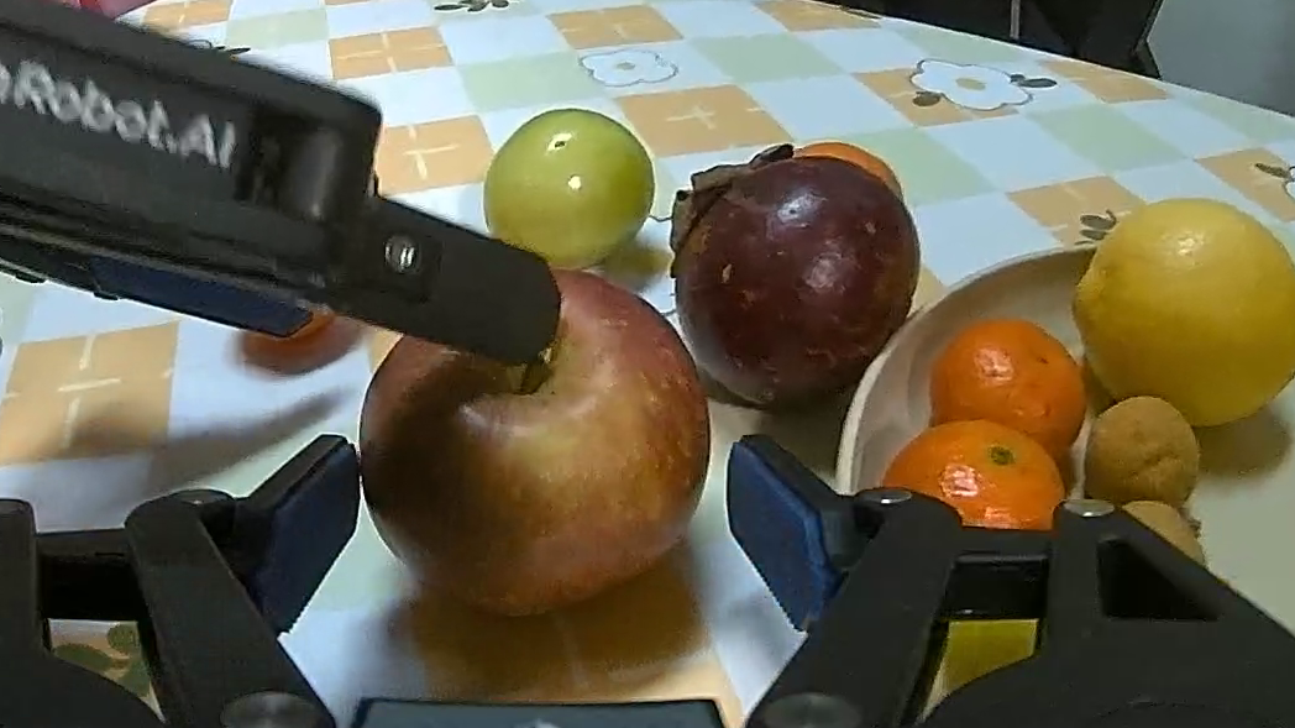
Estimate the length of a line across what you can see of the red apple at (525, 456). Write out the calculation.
Actual span ~ 5.6 cm
Endpoints: (378, 524), (697, 377)
Span in the image = sqrt((697 - 378)**2 + (524 - 377)**2) = 351 px
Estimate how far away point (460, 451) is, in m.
0.133
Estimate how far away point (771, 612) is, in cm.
16.9
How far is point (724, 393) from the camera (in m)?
0.225
